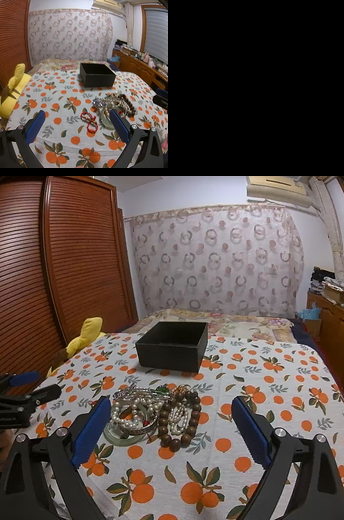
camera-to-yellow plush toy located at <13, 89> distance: 35.9 centimetres
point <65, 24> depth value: 157.5 centimetres
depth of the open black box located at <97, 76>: 28.7 centimetres
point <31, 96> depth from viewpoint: 23.6 centimetres
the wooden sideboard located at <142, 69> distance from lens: 123.9 centimetres
